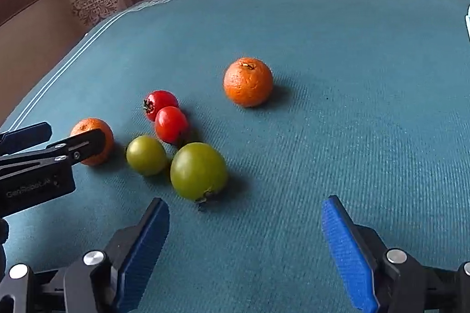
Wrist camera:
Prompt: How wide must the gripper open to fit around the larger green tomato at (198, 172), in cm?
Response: I'd say 3.4 centimeters.

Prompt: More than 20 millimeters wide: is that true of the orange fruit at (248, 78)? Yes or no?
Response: yes

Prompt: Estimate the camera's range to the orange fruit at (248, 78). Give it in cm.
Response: It's roughly 20.4 centimeters from the lens.

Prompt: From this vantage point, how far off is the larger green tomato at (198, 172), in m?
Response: Roughly 0.154 meters from the viewpoint.

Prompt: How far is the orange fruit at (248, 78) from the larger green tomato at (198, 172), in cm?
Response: My estimate is 8.4 centimeters.

